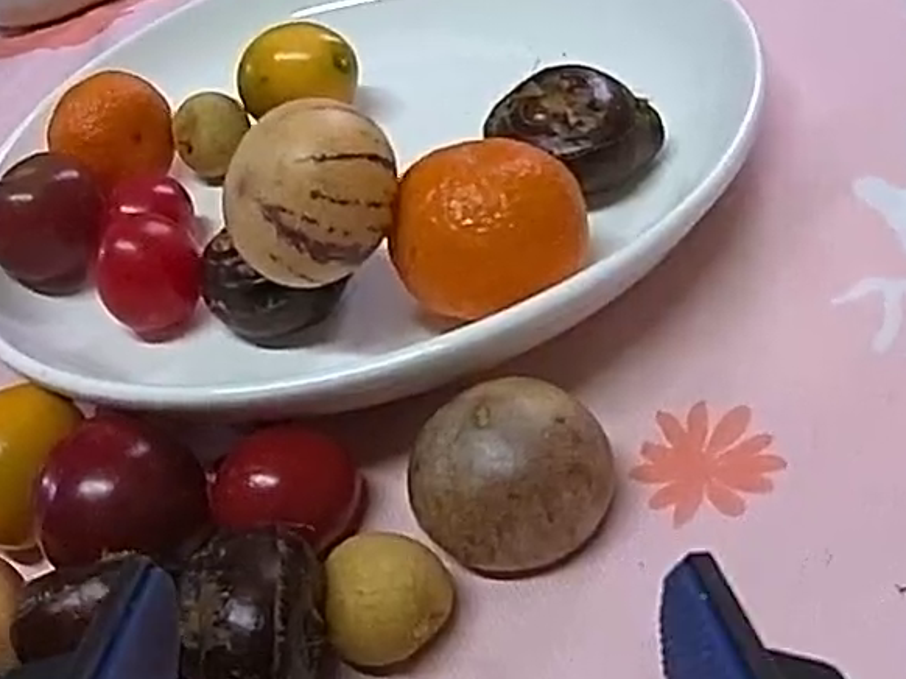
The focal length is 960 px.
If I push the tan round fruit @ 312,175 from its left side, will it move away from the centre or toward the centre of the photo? Toward the centre.
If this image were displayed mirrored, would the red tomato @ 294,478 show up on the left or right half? Right.
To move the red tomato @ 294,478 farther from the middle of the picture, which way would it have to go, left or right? Left.
